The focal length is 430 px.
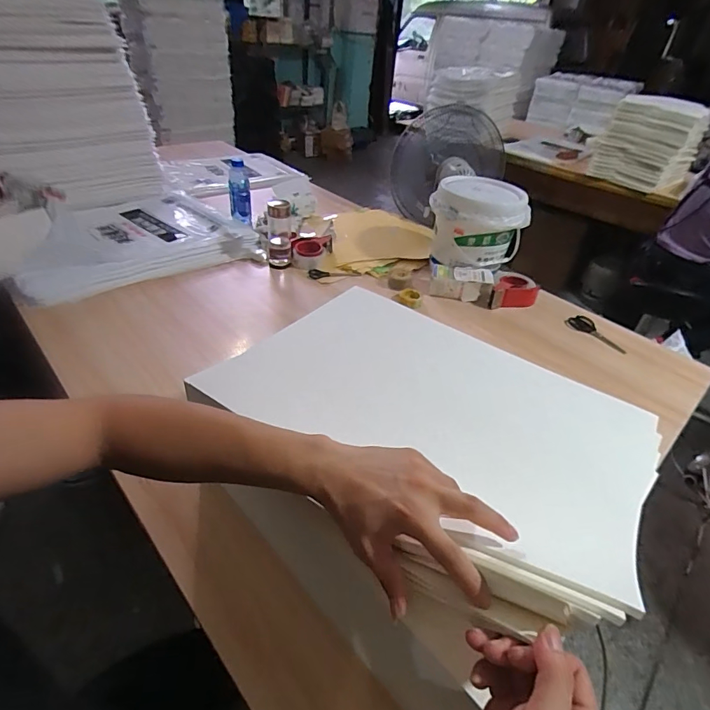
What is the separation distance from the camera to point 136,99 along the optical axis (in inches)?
52.43

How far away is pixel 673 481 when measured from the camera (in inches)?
68.07

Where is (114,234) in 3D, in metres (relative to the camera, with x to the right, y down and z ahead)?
(-0.708, -0.354, 1.263)

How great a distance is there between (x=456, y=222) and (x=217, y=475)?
1.001m

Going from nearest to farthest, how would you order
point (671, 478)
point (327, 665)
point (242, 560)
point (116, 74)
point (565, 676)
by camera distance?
point (565, 676) < point (327, 665) < point (242, 560) < point (116, 74) < point (671, 478)

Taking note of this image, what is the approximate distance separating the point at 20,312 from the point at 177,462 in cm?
87.1

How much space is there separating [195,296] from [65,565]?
38.17 inches

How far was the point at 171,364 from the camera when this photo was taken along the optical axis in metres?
0.999

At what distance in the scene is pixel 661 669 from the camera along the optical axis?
1243 mm

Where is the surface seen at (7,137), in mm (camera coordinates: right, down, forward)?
(-904, -568, 1119)

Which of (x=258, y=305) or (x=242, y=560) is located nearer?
(x=242, y=560)

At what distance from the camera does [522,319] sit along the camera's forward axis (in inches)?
46.48

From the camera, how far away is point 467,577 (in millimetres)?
334

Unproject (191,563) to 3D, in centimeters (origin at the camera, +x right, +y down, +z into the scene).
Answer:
(-22.6, 28.8, 59.4)

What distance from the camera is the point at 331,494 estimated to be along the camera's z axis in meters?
0.381

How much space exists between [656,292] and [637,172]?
0.761 m

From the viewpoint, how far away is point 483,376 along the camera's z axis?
2.219 feet

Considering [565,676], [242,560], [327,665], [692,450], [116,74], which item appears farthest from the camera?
[692,450]

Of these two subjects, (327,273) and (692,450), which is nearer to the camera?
(327,273)

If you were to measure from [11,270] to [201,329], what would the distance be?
468 mm

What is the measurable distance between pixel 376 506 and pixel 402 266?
3.502 ft

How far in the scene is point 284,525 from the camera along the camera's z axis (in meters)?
0.609

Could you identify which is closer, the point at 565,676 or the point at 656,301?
the point at 565,676
